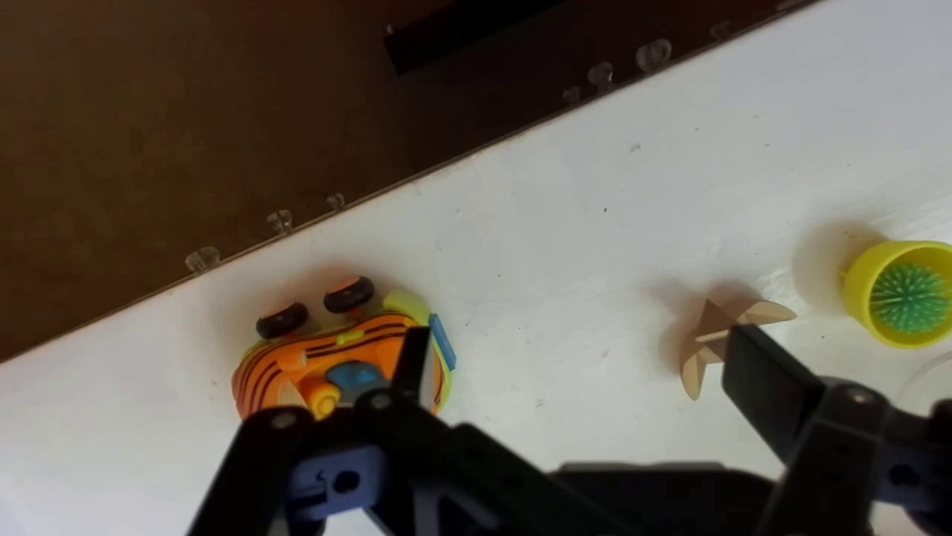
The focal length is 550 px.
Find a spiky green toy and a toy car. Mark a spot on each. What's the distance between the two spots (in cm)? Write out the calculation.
Spiky green toy: pixel (910, 304), depth ≈ 30.1 cm
Toy car: pixel (312, 371), depth ≈ 28.3 cm
Offset in the image plane ≈ 32.6 cm
Depth offset = 30.1 − 28.3 = 1.8 cm
Distance = √(offset in the image plane² + depth offset²) = √(32.6² + 1.8²) = 32.6 cm
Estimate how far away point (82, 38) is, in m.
1.110
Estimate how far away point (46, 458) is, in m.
0.357
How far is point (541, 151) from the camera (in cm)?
30.4
